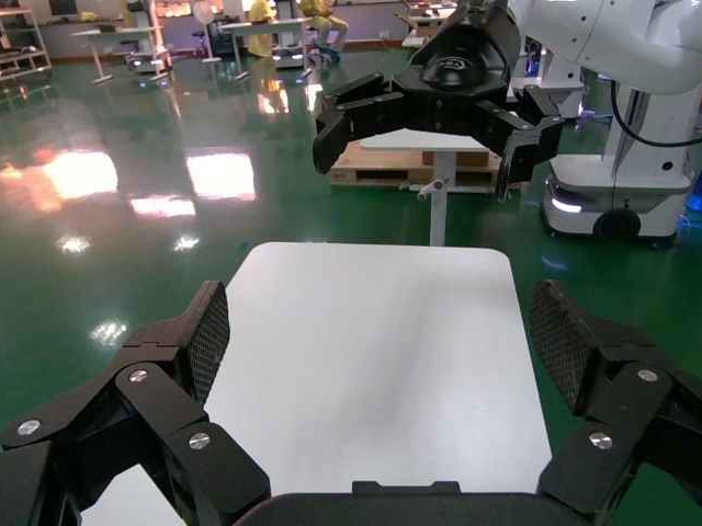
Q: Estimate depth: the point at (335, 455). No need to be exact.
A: 63 cm
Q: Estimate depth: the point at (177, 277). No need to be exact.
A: 267 cm
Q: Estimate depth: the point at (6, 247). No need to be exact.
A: 297 cm
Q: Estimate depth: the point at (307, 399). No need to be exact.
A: 71 cm
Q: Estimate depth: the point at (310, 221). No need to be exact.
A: 317 cm
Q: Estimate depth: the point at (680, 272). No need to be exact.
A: 242 cm
